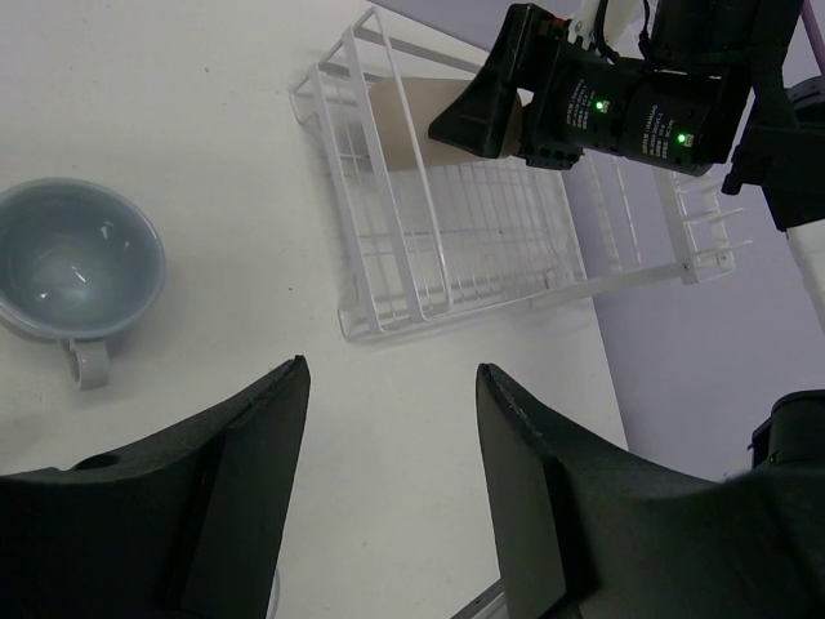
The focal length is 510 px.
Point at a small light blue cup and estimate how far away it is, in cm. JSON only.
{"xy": [81, 254], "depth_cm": 32.0}
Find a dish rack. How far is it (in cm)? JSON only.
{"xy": [468, 239], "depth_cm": 64.8}
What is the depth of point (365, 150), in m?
0.553
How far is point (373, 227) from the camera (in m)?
0.539
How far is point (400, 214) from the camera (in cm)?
57.3
